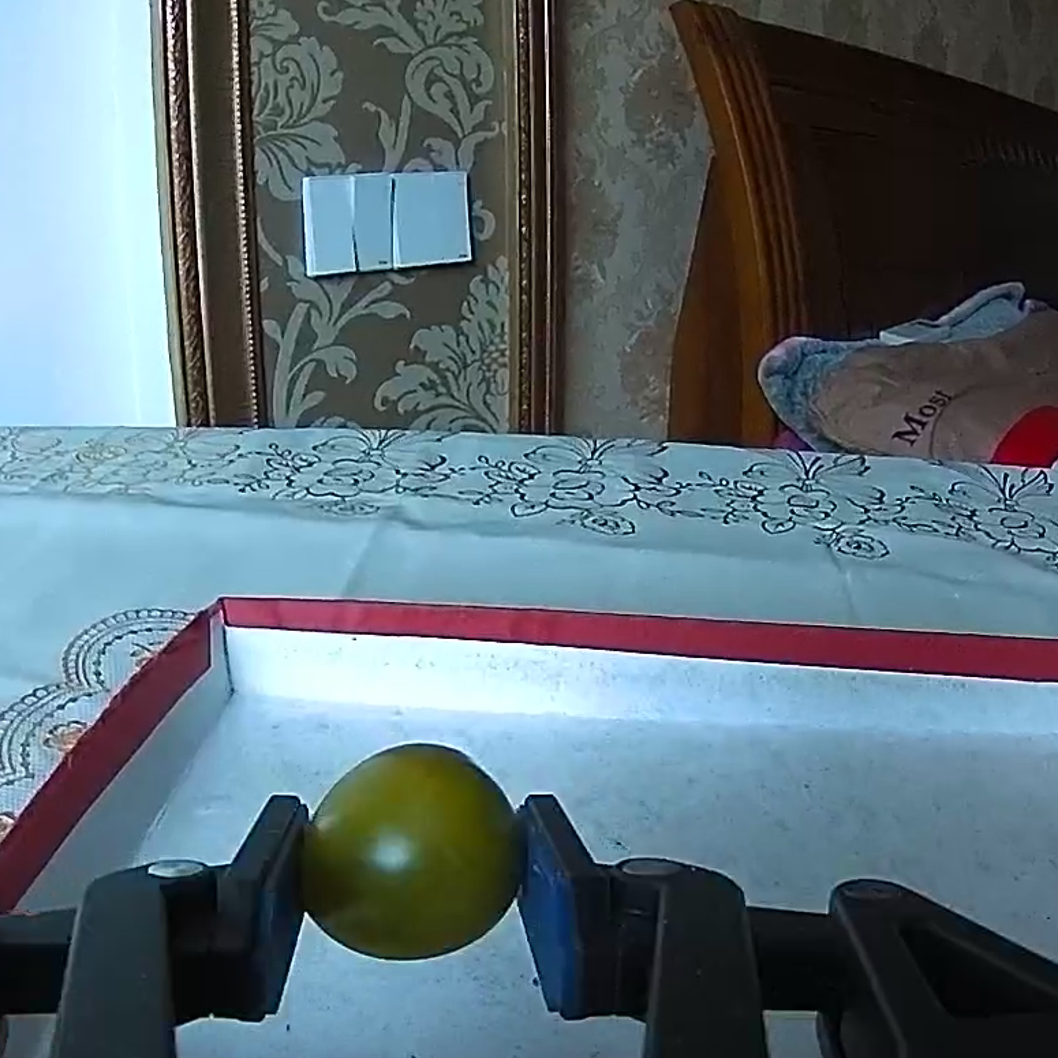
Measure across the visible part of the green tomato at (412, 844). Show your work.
True size ≈ 3.1 cm
Opposite edges: (412, 744), (412, 959)
Apparent size = 959 - 744 = 215 px
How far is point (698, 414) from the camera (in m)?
1.204
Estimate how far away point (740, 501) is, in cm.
50.1
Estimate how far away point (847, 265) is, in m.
1.167
